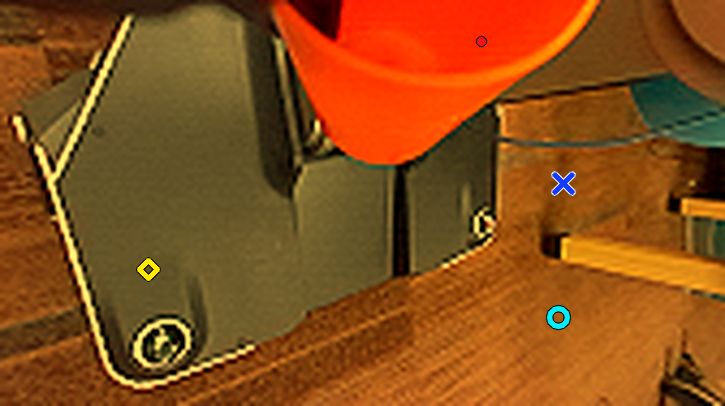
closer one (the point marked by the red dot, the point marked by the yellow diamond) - the point marked by the red dot
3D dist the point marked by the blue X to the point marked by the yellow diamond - 53.2in
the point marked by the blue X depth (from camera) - 54.2in
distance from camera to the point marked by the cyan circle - 55.3in
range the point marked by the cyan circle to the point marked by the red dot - 59.3in
